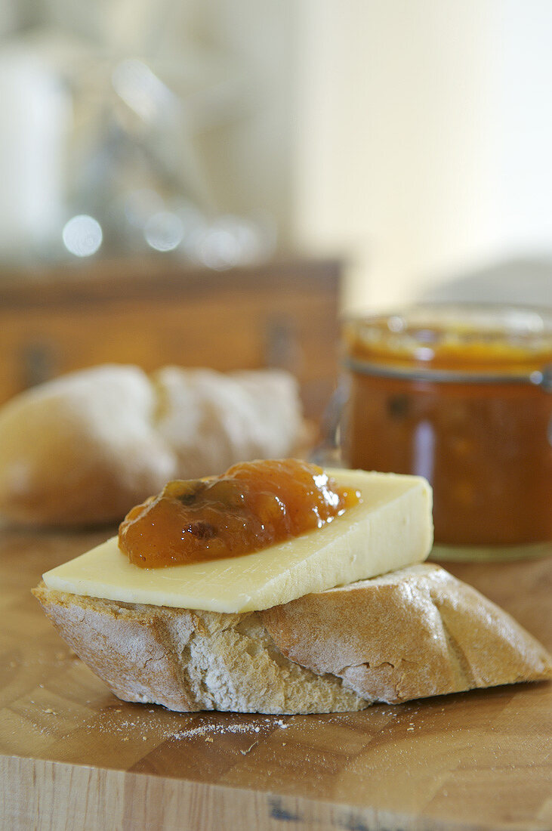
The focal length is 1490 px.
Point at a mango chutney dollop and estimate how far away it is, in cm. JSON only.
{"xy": [232, 514], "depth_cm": 32.9}
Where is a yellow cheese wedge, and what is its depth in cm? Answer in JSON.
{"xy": [279, 563], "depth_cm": 32.3}
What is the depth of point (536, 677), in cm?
34.8
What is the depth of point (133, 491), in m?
0.452
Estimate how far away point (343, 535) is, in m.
0.336
